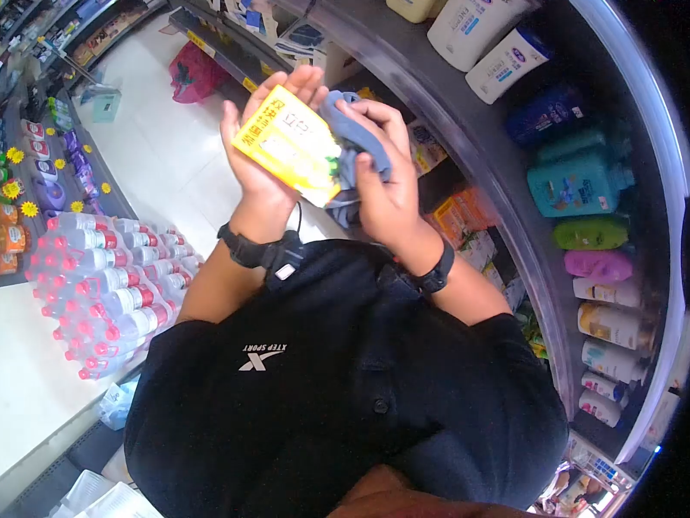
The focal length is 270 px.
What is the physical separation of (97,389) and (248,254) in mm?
766

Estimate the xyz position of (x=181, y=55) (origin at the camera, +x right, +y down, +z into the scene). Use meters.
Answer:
(-0.947, -1.301, 1.050)

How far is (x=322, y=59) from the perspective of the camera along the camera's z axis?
17.69 inches

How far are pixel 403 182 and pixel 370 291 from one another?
15.7 centimetres

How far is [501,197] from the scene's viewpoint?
34.8 cm

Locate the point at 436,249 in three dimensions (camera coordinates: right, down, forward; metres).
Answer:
(0.109, -0.010, 0.303)

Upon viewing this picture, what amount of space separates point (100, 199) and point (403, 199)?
64.69 inches

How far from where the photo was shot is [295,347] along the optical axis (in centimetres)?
29.7

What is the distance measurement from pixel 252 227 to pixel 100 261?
2.263ft

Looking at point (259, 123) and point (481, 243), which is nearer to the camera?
point (259, 123)

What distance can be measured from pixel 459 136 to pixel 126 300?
922 mm

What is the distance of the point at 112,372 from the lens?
49.8 centimetres

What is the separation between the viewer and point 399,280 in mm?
346

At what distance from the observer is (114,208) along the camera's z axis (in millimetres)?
1088

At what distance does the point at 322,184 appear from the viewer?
0.243m

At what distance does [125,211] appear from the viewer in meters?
1.129

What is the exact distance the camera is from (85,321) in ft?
1.486

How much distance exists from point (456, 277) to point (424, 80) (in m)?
0.273

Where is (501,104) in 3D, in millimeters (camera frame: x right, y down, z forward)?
(277, -251, 333)
